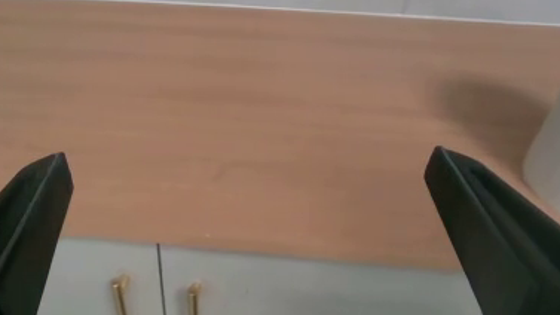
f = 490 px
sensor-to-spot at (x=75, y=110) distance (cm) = 59.1
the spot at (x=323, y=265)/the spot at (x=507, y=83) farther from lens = spot at (x=507, y=83)
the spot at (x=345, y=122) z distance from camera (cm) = 62.8
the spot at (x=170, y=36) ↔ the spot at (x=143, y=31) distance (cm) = 4.9
